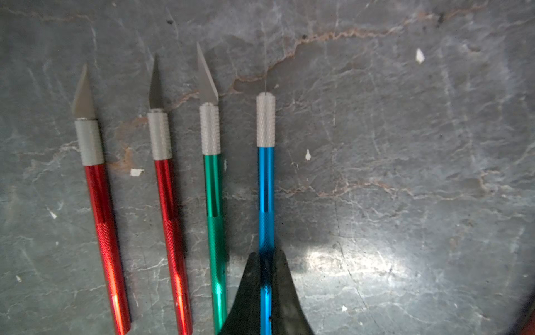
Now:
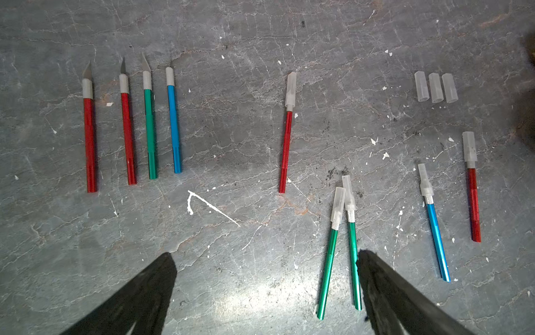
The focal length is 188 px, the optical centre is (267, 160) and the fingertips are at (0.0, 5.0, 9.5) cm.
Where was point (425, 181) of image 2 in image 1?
out of view
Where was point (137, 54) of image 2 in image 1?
[187, 44]
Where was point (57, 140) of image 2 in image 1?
[60, 230]
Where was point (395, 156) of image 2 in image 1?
out of view
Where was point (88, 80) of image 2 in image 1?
[87, 122]
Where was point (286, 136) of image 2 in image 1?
out of view
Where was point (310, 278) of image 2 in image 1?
out of view
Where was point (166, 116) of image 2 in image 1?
[250, 213]
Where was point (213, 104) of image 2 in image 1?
[364, 196]
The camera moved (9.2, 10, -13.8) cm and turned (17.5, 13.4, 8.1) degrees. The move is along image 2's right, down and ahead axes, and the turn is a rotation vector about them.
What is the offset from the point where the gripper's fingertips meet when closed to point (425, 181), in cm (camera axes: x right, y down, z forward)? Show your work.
Same point in image 1: out of view, so can't triangulate
Depth ≈ 24.9 cm
Right of the camera ≈ 21.0 cm
Down from the camera ≈ 2.6 cm
From the fingertips = (right, down, depth) - fingertips = (21.0, 2.6, 24.9) - (0.0, 5.0, 9.5) = (21.0, -2.4, 15.4) cm
Would the fingertips close on that exact spot? no
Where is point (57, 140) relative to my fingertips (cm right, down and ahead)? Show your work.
Same point in image 1: (60, 230)
Lens distortion: small
With the camera's turn undone = (60, 230) rotated by (-17.5, -13.4, -8.1) degrees = (-145, 426)
Shift in y = 426 - 140 = 286 px
Pixels from centre = 426 - 160 = 266 px
Depth = (focal length · move down - pixels from centre · move ahead) / shift = (188 · 10 - 266 · (-13.8)) / 286 = (1880 - (-3670.8)) / 286 = 5550.8 / 286 = 19.4 cm
Right of the camera ≈ -21.7 cm
Down from the camera ≈ -1.9 cm
From the fingertips = (right, down, depth) - fingertips = (-21.7, -1.9, 19.4) - (0.0, 5.0, 9.5) = (-21.7, -6.9, 9.9) cm
Would the fingertips close on that exact spot? no
